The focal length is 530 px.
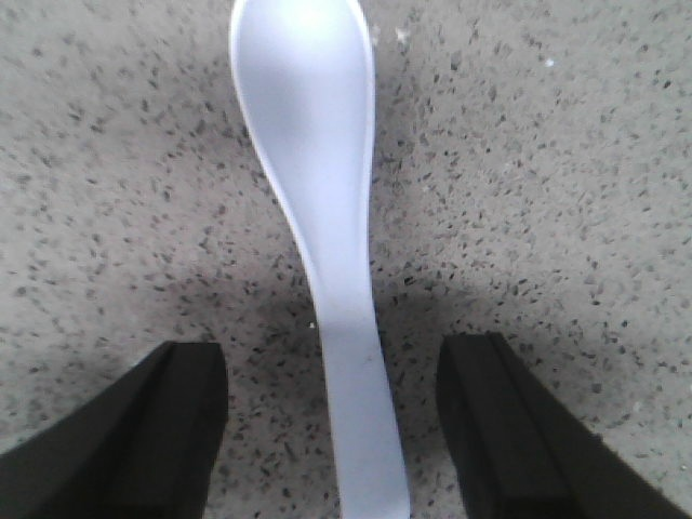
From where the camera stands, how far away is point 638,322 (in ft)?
0.539

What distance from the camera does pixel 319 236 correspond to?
5.72 inches

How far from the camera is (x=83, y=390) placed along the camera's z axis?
0.154 m

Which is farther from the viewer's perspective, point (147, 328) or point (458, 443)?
point (147, 328)

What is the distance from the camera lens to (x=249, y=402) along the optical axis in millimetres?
155

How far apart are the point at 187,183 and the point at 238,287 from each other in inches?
1.37

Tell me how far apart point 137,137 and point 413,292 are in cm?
9.5

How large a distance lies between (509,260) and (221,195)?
90 mm

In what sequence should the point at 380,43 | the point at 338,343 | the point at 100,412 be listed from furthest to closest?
the point at 380,43 → the point at 338,343 → the point at 100,412

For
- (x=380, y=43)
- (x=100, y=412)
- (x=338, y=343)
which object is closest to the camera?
(x=100, y=412)

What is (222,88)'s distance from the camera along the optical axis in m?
0.162

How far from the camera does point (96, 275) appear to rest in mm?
157

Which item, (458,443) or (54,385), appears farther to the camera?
(54,385)

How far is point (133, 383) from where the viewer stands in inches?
3.51

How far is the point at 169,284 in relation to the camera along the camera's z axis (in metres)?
0.158

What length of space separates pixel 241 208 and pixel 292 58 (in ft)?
0.150

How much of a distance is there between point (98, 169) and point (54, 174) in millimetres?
13

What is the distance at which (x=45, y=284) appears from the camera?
15.6 centimetres

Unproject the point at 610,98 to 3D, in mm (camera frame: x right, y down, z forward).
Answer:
(86, -44, 169)

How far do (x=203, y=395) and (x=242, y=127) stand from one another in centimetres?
9.3

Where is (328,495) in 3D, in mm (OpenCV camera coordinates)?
(-2, 74, 155)

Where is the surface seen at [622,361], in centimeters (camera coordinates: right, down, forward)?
(8.7, 3.7, 16.4)
